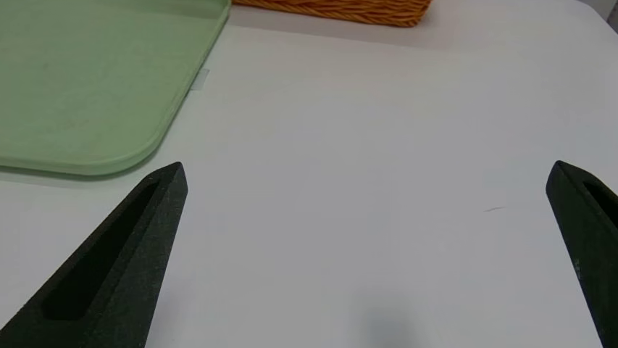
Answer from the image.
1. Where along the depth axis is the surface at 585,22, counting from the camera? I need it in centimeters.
approx. 52.4 centimeters
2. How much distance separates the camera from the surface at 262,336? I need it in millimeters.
approx. 196 millimeters
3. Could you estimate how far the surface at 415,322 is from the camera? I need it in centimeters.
approx. 20.7 centimeters
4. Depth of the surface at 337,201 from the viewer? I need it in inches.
approx. 10.4 inches
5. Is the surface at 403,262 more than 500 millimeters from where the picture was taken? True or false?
false
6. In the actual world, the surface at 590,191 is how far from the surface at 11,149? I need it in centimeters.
approx. 29.0 centimeters
